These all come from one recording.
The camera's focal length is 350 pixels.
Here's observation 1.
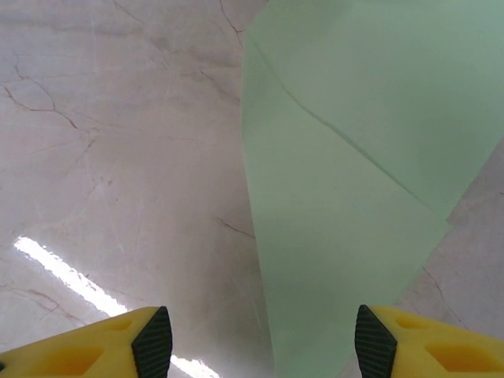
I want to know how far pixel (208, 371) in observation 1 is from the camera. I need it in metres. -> 0.135
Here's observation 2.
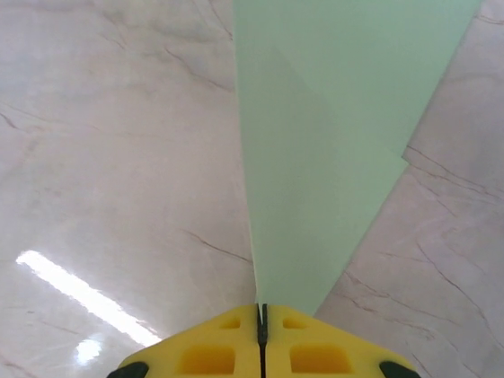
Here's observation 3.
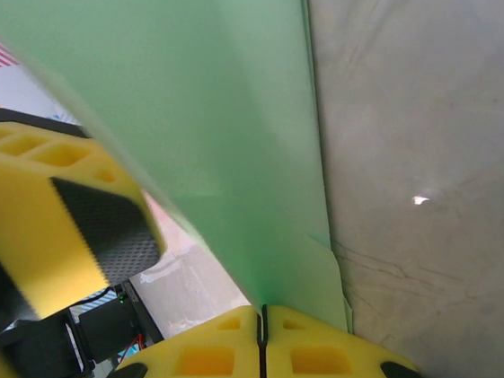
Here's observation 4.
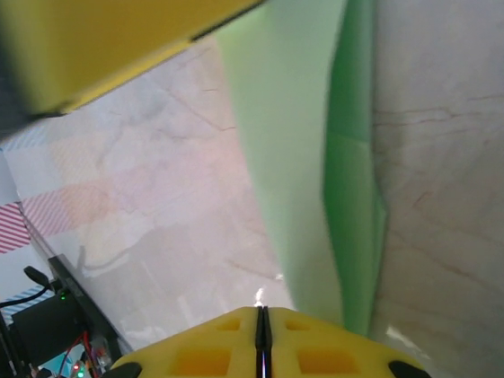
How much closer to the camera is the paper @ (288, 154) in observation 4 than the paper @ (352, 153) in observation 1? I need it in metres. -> 0.049
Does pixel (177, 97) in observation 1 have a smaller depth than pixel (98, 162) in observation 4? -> yes
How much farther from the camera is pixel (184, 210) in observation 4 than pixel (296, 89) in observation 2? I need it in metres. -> 0.032
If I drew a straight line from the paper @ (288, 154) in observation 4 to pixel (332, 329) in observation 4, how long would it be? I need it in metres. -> 0.042
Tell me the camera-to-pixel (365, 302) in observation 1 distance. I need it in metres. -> 0.137
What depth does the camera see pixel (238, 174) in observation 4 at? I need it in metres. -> 0.110
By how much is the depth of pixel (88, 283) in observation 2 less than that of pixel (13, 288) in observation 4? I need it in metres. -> 0.534
